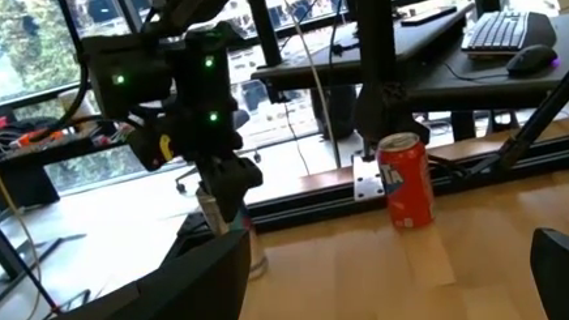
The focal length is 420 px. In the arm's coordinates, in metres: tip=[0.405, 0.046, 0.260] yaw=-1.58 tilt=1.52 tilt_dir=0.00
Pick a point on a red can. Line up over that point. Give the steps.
Red can: pixel (401, 150)
Spot straight below the gripper: below the picture
Offset right in the picture ≈ 0.029 m
Offset up in the picture ≈ 0.400 m
Picture right, in the arm's axes = (cos(yaw), sin(yaw)) = (cos(-1.58), sin(-1.58)) = (-0.009, -1.000)
Picture up, in the arm's axes = (-sin(yaw), cos(yaw)) = (1.000, -0.009)
Move = offset right * picture right + offset up * picture up = 0.029 * (-0.009, -1.000) + 0.400 * (1.000, -0.009) = (0.400, -0.033) m
Target = tip + move = (0.405, 0.046) + (0.400, -0.033) = (0.805, 0.013) m
Distance to move = sqrt(0.400^2 + (-0.033)^2) = 0.401 m
Lined up before the move (within 0.02 m)? 0.401 >= 0.02, so no
